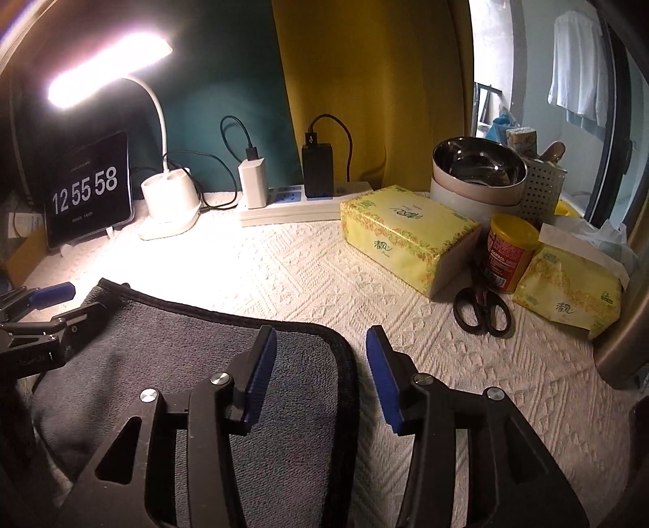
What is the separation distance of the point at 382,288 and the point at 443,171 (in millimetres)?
141

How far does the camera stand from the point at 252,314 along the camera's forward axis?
206 millimetres

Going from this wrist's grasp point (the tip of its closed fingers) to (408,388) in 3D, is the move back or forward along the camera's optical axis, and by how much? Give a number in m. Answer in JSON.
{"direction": "back", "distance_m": 0.056}

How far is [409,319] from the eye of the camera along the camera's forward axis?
0.194m

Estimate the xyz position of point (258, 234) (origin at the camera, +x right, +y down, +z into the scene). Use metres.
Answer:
(-0.079, -0.038, 0.304)

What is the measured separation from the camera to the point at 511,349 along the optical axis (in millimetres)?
155

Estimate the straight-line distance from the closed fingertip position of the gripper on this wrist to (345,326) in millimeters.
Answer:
68

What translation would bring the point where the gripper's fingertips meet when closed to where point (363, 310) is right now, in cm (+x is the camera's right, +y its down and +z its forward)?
(3.4, 0.1, 7.7)

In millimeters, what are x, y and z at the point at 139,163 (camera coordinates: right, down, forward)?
(-347, -194, 352)

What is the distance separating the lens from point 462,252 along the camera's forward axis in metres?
0.206

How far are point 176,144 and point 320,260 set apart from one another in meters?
0.312

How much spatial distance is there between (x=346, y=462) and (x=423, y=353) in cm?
9.8

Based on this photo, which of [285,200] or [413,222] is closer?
[413,222]

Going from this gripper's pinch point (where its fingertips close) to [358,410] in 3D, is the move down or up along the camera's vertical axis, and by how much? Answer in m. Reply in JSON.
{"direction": "down", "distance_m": 0.054}

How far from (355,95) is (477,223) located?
0.748ft

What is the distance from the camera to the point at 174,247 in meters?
0.291

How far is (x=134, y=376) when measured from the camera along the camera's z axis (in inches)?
5.56

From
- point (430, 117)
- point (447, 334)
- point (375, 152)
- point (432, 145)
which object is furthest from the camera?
point (375, 152)

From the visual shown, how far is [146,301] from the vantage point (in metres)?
0.194

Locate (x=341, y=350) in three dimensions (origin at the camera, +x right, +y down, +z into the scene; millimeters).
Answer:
(14, 59, 166)

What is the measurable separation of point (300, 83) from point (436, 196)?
0.243 metres

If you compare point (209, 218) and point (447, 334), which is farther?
point (209, 218)

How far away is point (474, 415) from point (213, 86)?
0.426m

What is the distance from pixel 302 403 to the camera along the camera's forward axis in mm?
137

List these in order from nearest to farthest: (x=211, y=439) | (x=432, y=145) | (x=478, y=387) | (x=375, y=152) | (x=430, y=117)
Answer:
(x=211, y=439)
(x=478, y=387)
(x=430, y=117)
(x=432, y=145)
(x=375, y=152)

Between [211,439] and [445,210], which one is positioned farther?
[445,210]

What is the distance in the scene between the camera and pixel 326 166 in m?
0.296
